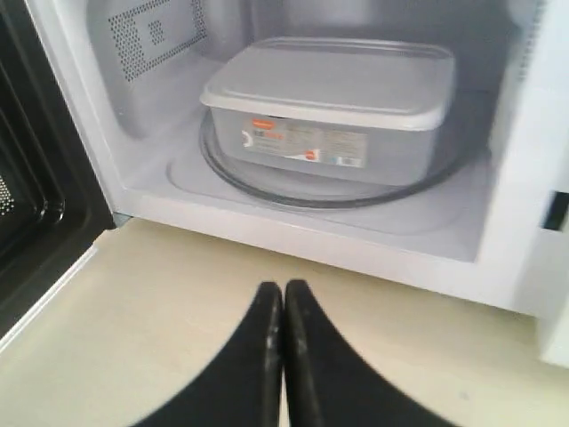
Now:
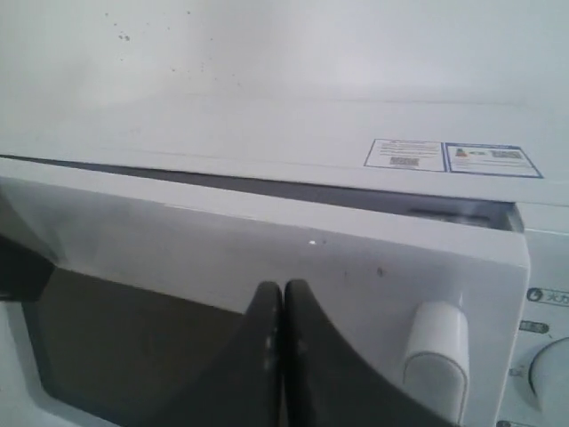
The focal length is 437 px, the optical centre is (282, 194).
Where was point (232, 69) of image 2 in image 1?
out of view
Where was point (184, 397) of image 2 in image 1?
on the gripper
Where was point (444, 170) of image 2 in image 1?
out of view
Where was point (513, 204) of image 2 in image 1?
out of view
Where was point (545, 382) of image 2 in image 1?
out of view
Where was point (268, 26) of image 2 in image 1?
out of view
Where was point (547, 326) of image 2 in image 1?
out of view
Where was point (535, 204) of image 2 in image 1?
out of view
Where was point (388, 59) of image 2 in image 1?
out of view
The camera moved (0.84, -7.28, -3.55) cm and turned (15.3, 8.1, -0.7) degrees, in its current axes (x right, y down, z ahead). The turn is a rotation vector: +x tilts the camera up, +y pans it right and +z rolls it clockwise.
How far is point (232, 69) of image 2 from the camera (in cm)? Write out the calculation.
Match in image 1: out of view, so can't triangulate
Estimated depth: about 51.2 cm
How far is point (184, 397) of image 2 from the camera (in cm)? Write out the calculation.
Match in image 1: it moves with the camera, so can't triangulate
Estimated depth: about 6.7 cm
